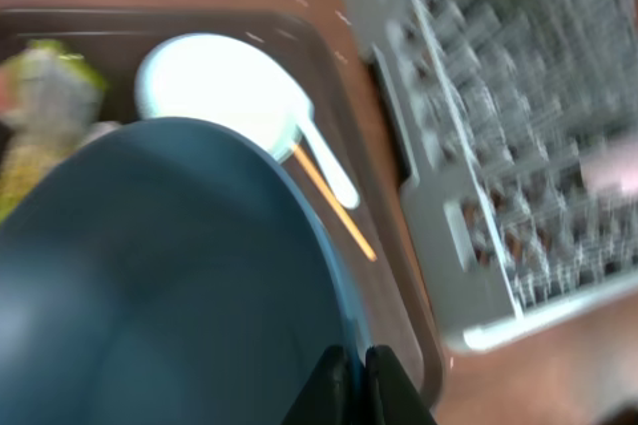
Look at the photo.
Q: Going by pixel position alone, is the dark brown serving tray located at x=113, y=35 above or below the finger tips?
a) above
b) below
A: a
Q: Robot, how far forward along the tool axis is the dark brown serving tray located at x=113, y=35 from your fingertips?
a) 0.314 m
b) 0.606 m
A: a
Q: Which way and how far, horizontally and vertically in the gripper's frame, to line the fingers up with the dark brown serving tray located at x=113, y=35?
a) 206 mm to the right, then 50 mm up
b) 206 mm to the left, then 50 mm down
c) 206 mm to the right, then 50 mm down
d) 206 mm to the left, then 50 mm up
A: d
